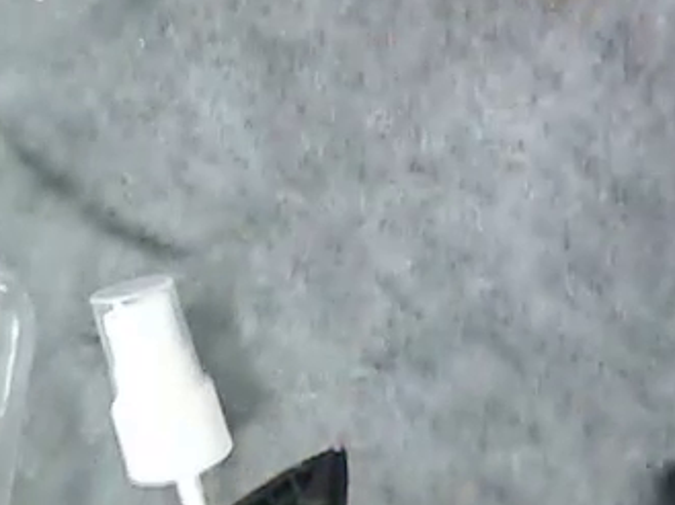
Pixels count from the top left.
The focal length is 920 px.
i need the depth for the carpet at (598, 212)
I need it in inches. It's roughly 8 inches from the lens.
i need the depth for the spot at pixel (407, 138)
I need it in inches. It's roughly 8 inches from the lens.
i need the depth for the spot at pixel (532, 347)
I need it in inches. It's roughly 8 inches from the lens.
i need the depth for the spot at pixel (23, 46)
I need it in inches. It's roughly 8 inches from the lens.
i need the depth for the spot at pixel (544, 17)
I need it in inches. It's roughly 8 inches from the lens.
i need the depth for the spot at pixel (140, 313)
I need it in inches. It's roughly 8 inches from the lens.
